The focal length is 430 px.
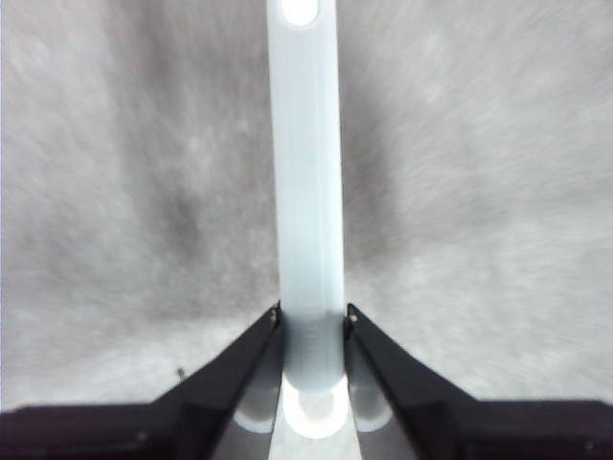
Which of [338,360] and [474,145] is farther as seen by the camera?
[474,145]

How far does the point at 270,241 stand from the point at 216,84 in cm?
7.0

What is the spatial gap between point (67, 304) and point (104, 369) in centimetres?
3.0

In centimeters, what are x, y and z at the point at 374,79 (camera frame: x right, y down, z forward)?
(2.7, -6.7, 19.1)

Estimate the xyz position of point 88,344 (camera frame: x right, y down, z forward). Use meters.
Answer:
(-0.089, 0.045, 0.173)

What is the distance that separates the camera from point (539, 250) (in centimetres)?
19.4

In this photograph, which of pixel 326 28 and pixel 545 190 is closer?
pixel 326 28

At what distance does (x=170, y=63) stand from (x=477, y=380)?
18.7 centimetres

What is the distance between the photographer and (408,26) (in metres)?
0.194

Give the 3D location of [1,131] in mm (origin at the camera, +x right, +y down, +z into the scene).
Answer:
(-125, -40, 174)

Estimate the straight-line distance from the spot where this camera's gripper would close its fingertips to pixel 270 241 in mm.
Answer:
57

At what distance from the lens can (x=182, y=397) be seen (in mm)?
80

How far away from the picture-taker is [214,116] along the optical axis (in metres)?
0.183

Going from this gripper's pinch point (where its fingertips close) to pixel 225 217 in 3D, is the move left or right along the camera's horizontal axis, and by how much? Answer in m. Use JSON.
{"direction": "left", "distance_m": 0.037}

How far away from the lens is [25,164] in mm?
175

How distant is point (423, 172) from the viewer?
191 millimetres

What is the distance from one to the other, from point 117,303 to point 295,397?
9.2 centimetres

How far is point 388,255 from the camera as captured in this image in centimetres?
18.7

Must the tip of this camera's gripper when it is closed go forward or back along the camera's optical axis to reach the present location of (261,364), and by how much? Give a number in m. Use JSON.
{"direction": "back", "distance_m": 0.034}

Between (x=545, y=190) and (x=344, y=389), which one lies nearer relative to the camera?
(x=344, y=389)

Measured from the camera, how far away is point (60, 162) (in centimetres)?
17.6

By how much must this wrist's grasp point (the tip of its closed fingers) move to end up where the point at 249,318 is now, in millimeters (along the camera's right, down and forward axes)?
(-26, 9, 47)

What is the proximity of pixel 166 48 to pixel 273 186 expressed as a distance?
0.073 meters

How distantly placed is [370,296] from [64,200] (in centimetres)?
13.1

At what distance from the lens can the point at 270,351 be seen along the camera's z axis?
0.348 ft
